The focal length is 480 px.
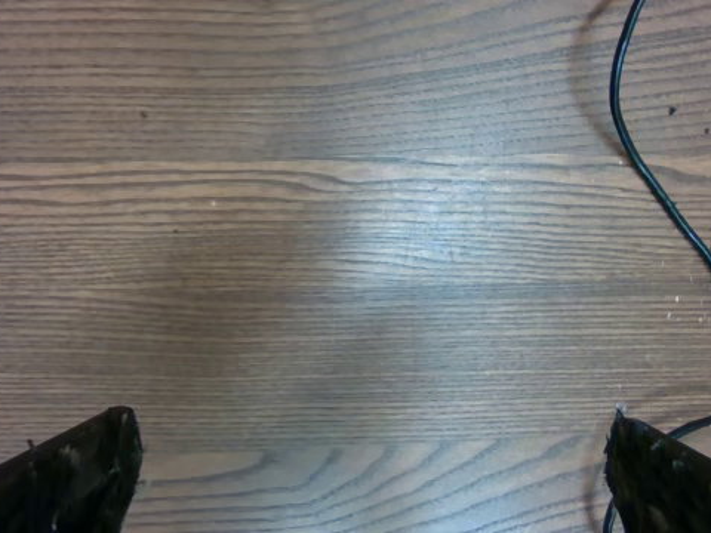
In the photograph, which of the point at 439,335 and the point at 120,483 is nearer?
the point at 120,483

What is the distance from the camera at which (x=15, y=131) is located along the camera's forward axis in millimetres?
267

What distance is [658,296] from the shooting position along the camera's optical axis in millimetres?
274

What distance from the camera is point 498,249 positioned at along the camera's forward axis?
271 mm

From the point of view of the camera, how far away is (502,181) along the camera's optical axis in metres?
0.270

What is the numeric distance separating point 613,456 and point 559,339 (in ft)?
0.637

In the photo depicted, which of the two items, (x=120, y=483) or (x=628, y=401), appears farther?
(x=628, y=401)

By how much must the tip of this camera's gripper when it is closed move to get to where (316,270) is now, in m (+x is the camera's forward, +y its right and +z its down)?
(0.175, -0.026, -0.032)

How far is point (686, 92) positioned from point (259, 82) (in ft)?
0.809

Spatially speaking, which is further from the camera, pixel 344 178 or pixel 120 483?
pixel 344 178

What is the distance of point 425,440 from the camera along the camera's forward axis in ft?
0.902

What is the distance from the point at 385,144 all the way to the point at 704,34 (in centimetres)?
20.0

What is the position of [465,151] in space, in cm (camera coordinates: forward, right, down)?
(26.9, 6.3, -6.5)

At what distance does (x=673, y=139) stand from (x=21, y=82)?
0.366 m

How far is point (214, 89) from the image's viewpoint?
26.7 cm

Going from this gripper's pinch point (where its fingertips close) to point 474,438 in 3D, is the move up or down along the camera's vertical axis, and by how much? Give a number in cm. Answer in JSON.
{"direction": "down", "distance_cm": 6.6}

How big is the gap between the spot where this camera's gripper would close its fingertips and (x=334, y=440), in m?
0.191

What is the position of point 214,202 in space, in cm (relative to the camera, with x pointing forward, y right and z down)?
(26.9, -7.7, -3.5)

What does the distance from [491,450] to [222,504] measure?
0.513 feet

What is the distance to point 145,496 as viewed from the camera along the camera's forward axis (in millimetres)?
274

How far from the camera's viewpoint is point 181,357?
0.891ft

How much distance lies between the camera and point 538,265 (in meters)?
0.272

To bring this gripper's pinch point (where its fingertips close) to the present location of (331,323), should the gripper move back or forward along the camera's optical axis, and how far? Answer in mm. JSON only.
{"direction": "forward", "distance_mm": 176}

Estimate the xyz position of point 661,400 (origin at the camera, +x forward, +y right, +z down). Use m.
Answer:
(0.276, 0.183, 0.080)

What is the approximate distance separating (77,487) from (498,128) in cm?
25.5
